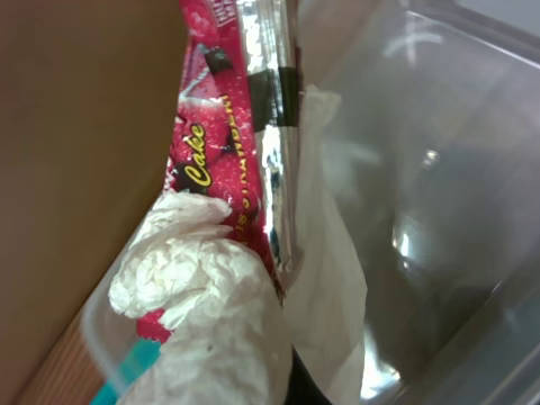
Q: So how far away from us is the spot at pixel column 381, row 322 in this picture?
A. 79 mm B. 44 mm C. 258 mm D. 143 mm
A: C
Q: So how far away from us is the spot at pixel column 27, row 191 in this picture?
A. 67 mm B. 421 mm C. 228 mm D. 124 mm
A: C
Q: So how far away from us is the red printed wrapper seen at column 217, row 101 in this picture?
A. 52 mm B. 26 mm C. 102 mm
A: C
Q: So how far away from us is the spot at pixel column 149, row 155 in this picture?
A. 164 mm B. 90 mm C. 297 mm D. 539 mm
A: C
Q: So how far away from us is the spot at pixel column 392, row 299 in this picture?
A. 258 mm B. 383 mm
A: A
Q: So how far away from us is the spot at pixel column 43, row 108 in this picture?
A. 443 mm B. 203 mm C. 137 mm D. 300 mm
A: B
